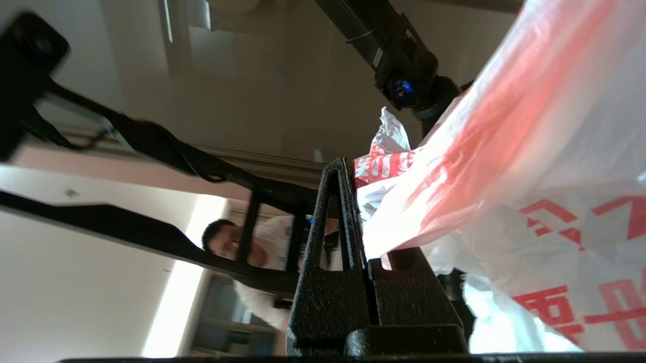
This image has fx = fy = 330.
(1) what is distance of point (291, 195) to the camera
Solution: I'd say 12.1 in.
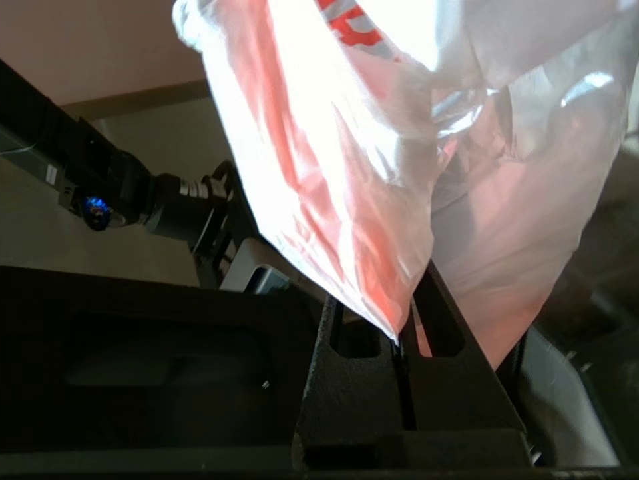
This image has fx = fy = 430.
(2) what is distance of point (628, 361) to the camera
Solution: I'd say 11.6 in.
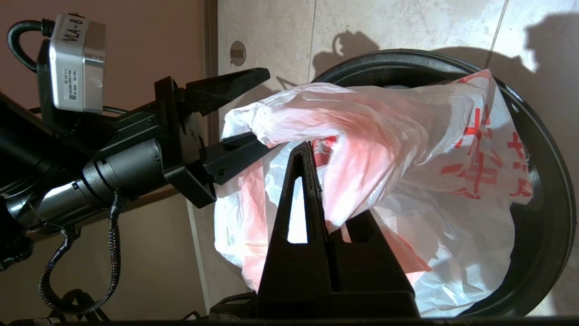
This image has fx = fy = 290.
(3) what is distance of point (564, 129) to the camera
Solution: I'd say 14.1 in.
